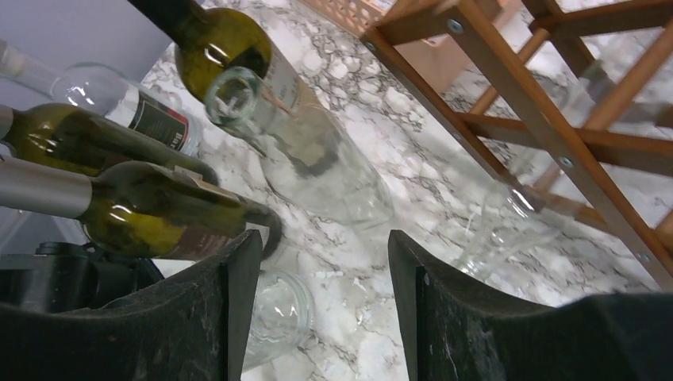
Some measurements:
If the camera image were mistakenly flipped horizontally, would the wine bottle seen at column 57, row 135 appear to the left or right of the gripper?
Right.
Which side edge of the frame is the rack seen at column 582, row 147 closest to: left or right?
Right.
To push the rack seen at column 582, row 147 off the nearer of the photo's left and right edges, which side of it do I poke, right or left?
Left.
